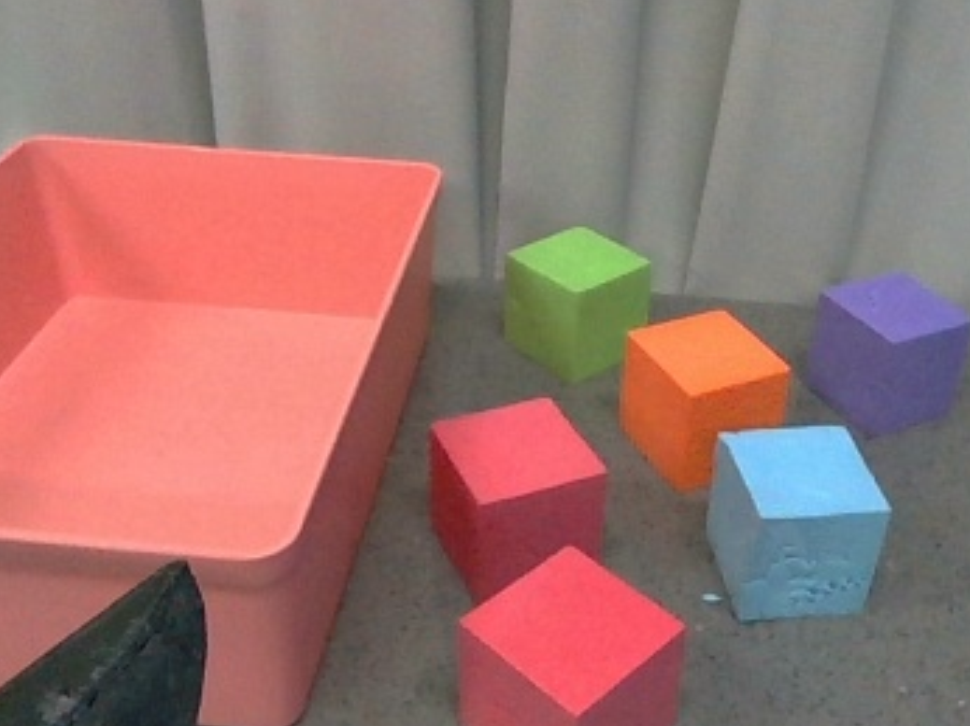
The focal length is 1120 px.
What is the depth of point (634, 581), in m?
0.51
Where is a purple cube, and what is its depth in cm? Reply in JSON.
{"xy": [887, 343], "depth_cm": 57.8}
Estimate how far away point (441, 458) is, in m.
0.49
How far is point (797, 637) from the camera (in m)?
0.48
